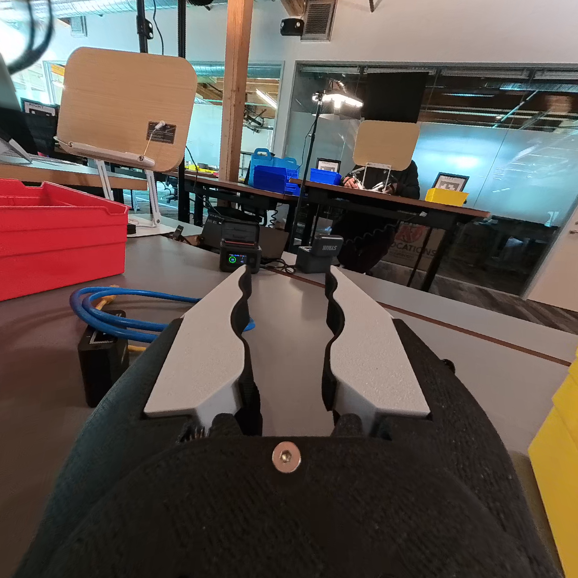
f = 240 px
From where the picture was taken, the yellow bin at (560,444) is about 16.5 centimetres away.
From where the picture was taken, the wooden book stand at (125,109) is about 54.5 centimetres away.
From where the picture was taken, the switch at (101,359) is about 16.3 centimetres away.
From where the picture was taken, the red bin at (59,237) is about 28.3 centimetres away.
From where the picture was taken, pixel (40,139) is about 180.5 centimetres away.
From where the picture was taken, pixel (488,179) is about 300.4 centimetres away.
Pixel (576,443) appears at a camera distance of 15.1 centimetres.
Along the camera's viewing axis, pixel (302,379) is 23.7 centimetres out.
